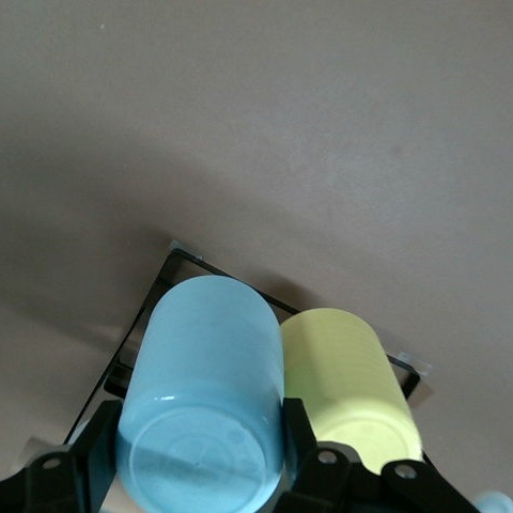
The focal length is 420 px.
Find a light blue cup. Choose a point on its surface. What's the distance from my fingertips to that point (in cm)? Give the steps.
Where the fingertips would meet: pixel (202, 417), depth ≈ 16.4 cm
Light blue cup: pixel (200, 435), depth ≈ 13.4 cm
Forward = object depth - fingertip depth = 13.4 - 16.4 = -3.0 cm
Right of the fingertips ≈ 0.1 cm
Down from the fingertips ≈ -0.6 cm
Straight-line distance = sqrt(forward^2 + right^2 + down^2) = sqrt((-3.0)^2 + 0.1^2 + (-0.6)^2) = 3.1 cm
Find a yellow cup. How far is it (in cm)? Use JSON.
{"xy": [338, 369], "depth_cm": 20.6}
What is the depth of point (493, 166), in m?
0.309
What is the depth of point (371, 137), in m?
0.304
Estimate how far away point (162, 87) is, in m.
0.293
